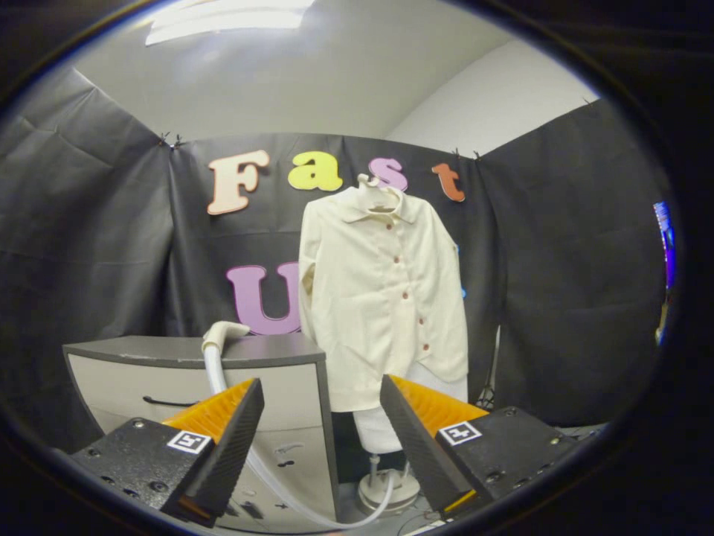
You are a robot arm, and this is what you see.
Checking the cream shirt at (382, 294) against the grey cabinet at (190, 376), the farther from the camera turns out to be the cream shirt.
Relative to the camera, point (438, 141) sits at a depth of 184.6 cm.
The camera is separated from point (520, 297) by 108.7 cm.
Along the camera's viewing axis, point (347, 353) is 52.9 cm out.
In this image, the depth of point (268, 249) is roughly 87.5 cm.
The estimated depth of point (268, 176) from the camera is 93.6 cm.
